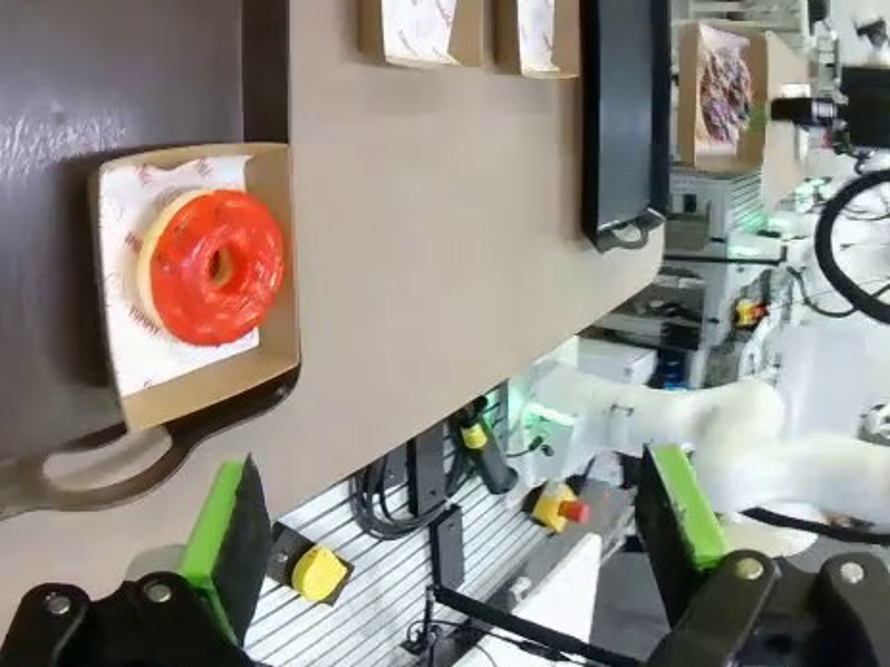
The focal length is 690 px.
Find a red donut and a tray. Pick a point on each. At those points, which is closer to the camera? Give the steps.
Red donut: pixel (213, 246), depth ≈ 37.1 cm
Tray: pixel (628, 33), depth ≈ 91.4 cm
Comparison: 37.1 < 91.4
Closer to the camera: red donut
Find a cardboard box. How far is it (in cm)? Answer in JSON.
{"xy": [227, 378], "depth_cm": 40.6}
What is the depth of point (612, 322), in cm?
257.3
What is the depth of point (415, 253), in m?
0.585
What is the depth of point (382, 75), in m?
0.527
